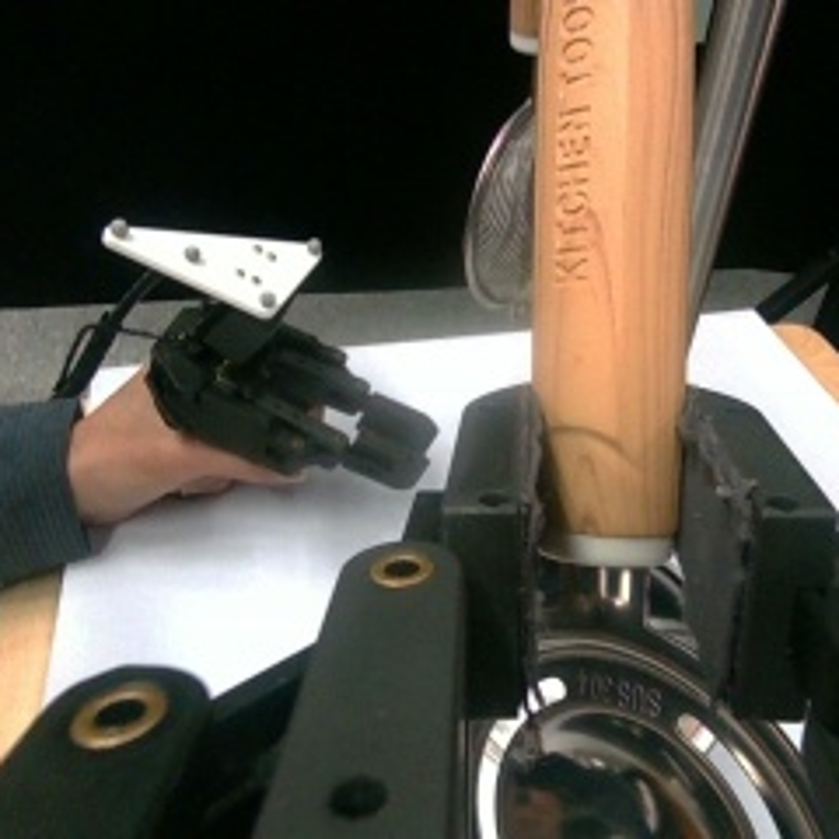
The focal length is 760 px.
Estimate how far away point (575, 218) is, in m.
0.10
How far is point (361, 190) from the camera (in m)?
1.31
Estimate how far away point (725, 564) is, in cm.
8.1
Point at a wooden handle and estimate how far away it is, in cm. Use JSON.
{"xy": [617, 71], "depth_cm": 9.8}
